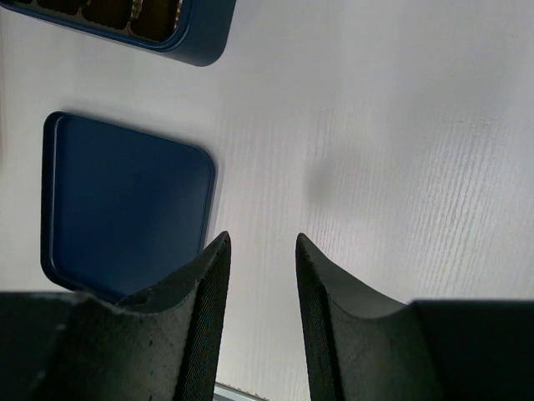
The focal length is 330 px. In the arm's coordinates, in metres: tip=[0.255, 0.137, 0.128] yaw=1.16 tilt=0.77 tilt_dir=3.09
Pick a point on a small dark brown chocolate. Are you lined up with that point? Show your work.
Small dark brown chocolate: at (154, 24)
Going straight down, the gripper lands at: (312, 200)
Offset right in the picture ~ -0.116 m
Offset up in the picture ~ 0.132 m
Picture right, in the arm's axes = (cos(yaw), sin(yaw)) = (cos(1.16), sin(1.16)) = (0.399, 0.917)
Picture up, in the arm's axes = (-sin(yaw), cos(yaw)) = (-0.917, 0.399)
Move = offset right * picture right + offset up * picture up = -0.116 * (0.399, 0.917) + 0.132 * (-0.917, 0.399) = (-0.167, -0.054) m
Target = tip + move = (0.255, 0.137) + (-0.167, -0.054) = (0.088, 0.083) m
Length of the move = sqrt((-0.167)**2 + (-0.054)**2) = 0.176 m
Lined up (within 0.02 m)? 0.176 >= 0.02, so no
